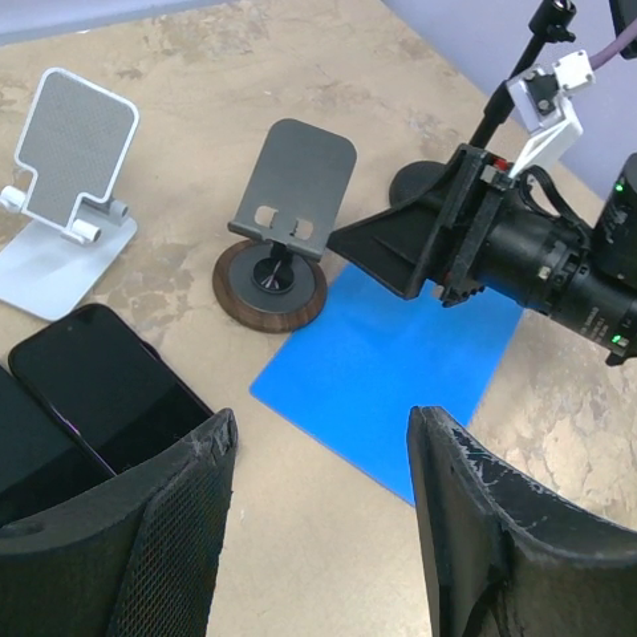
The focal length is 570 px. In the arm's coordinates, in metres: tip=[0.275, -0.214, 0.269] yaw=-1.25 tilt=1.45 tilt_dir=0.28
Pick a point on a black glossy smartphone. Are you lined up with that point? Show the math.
Black glossy smartphone: pixel (88, 368)
Spot straight below the gripper: (218, 594)
Offset right in the picture: about -0.106 m
Offset up in the picture: about 0.130 m
Picture right, in the arm's axes = (cos(yaw), sin(yaw)) = (cos(-1.25), sin(-1.25)) = (0.315, -0.949)
Picture up, in the arm's axes = (-sin(yaw), cos(yaw)) = (0.949, 0.315)
Move = offset right * picture right + offset up * picture up = -0.106 * (0.315, -0.949) + 0.130 * (0.949, 0.315) = (0.090, 0.142) m
New position = tip + move = (0.275, -0.214) + (0.090, 0.142) = (0.365, -0.072) m
Length of the move = sqrt(0.090^2 + 0.142^2) = 0.168 m
Lined up (within 0.02 m)? 0.168 >= 0.02, so no
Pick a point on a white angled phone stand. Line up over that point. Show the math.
White angled phone stand: pixel (48, 266)
Spot straight below the gripper: (218, 594)
Offset right in the picture: about -0.153 m
Offset up in the picture: about 0.206 m
Picture right, in the arm's axes = (cos(yaw), sin(yaw)) = (cos(-1.25), sin(-1.25)) = (0.315, -0.949)
Picture up, in the arm's axes = (-sin(yaw), cos(yaw)) = (0.949, 0.315)
Move = offset right * picture right + offset up * picture up = -0.153 * (0.315, -0.949) + 0.206 * (0.949, 0.315) = (0.147, 0.210) m
New position = tip + move = (0.275, -0.214) + (0.147, 0.210) = (0.422, -0.004) m
Length of the move = sqrt(0.147^2 + 0.210^2) = 0.256 m
Lined up before moving (within 0.02 m)? 0.256 >= 0.02, so no
